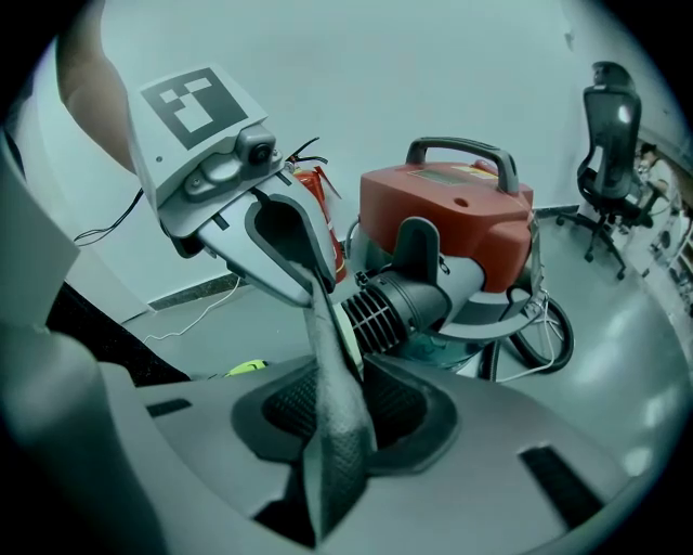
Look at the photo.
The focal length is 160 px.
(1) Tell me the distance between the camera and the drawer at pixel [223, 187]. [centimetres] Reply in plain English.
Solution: The camera can't see the drawer from here.
